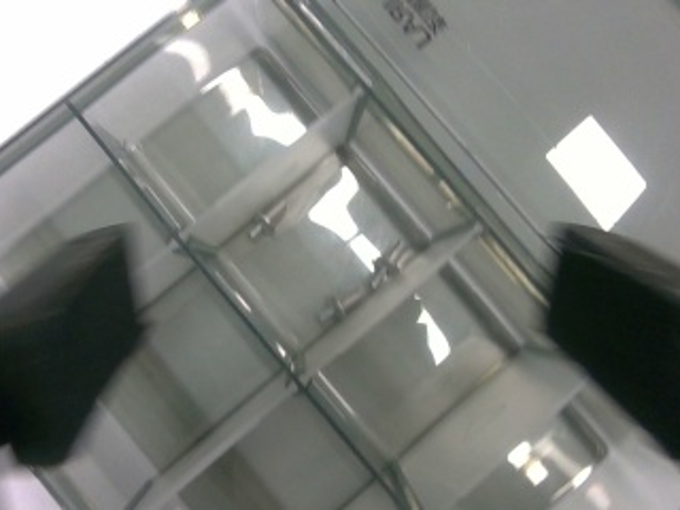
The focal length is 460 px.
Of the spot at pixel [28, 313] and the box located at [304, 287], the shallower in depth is the spot at pixel [28, 313].
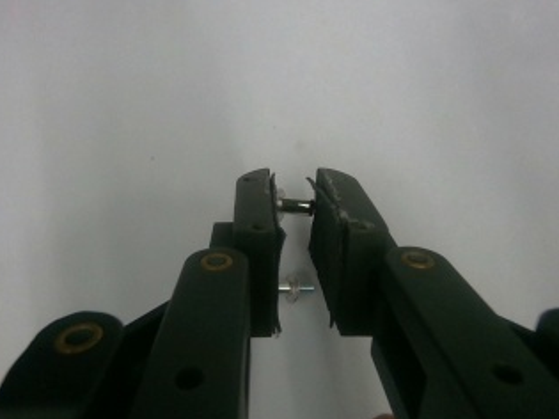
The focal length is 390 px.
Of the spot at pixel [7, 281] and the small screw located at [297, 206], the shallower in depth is the small screw located at [297, 206].
